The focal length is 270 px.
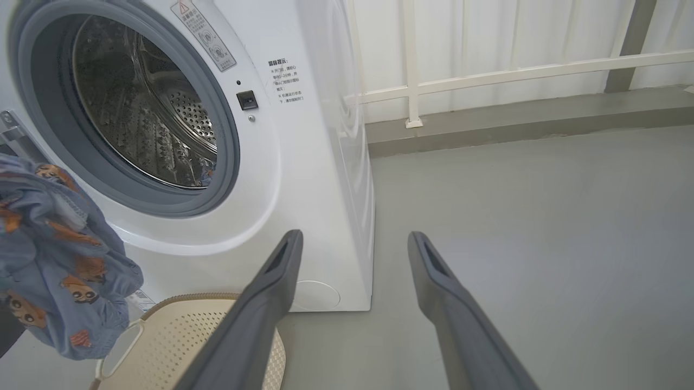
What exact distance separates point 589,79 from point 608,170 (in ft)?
1.776

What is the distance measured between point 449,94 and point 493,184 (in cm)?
49.8

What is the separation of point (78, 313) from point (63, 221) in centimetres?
9.3

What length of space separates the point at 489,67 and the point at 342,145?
0.920 metres

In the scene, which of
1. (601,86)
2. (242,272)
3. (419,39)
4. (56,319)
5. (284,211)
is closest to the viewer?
(56,319)

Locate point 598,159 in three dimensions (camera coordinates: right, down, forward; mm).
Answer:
(829, -117, 842)

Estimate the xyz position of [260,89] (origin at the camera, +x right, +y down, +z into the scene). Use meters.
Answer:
(-0.104, -0.128, 0.322)

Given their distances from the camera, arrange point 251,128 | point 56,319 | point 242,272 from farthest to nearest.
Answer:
point 242,272
point 251,128
point 56,319

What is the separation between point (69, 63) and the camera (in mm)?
387

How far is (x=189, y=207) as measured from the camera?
44.8cm

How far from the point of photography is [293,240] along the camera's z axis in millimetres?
96

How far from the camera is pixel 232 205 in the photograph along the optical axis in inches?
17.27

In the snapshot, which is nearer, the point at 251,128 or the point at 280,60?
the point at 280,60

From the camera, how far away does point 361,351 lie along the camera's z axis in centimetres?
50.8

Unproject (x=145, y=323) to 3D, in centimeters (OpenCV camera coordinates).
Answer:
(-38.2, 24.5, 49.0)

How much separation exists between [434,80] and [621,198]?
703mm

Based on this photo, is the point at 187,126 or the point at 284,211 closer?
the point at 284,211

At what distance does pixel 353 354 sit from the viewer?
0.506m

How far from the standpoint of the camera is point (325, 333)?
55.2 centimetres

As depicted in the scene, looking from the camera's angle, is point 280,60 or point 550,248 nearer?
point 280,60

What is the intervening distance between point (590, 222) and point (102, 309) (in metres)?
0.951

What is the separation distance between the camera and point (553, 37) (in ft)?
3.055

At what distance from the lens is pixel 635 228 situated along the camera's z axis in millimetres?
601
